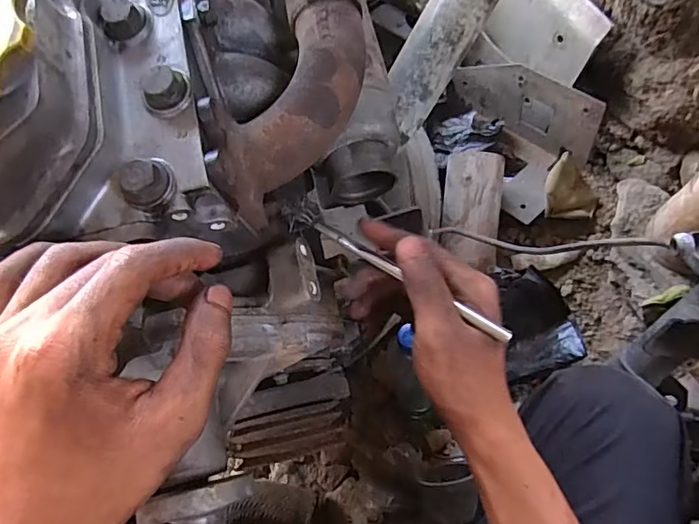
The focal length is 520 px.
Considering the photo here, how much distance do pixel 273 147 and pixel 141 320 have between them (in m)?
0.123

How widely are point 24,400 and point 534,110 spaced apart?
33.31 inches

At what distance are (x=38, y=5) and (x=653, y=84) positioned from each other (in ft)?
2.418

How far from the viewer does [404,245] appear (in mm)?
304

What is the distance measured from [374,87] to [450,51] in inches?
11.87

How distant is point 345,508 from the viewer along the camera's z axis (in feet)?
2.262

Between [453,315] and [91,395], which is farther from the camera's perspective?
[453,315]

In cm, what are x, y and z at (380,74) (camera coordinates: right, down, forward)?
(2.4, -14.7, 40.3)

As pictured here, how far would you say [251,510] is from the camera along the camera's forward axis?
66.8 centimetres

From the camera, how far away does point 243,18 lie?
1.148 ft

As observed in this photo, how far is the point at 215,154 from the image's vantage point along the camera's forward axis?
283 mm

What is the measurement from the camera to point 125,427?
18.6 centimetres

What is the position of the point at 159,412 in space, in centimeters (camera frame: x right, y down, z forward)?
(-7.2, 5.7, 19.6)

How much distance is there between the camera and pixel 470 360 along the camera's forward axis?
0.940 feet

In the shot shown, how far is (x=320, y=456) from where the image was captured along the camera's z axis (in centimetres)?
74.3

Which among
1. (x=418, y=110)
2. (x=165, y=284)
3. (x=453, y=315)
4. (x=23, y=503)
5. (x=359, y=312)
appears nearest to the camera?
(x=23, y=503)

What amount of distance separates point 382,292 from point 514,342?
0.449 m

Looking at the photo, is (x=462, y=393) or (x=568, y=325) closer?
(x=462, y=393)

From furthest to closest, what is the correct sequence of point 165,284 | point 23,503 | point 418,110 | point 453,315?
point 418,110 > point 453,315 > point 165,284 > point 23,503

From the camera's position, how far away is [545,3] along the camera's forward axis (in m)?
0.756

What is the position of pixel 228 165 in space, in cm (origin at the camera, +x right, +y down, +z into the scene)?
(-7.0, -5.5, 29.8)

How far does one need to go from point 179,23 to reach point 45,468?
0.250m
